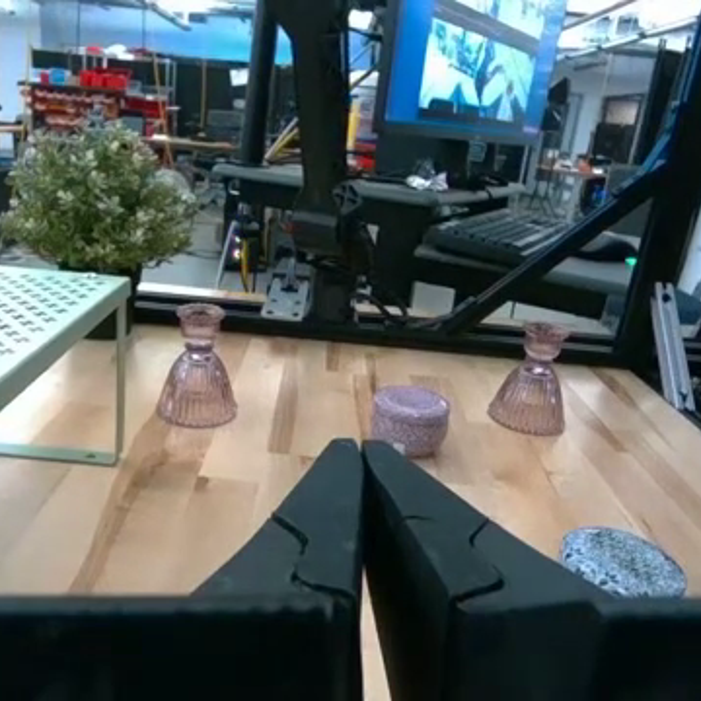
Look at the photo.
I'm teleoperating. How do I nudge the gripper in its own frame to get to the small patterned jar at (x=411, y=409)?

2.7 inches to the right, 5.5 inches down and 12.9 inches forward

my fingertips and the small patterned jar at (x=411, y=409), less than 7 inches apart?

no

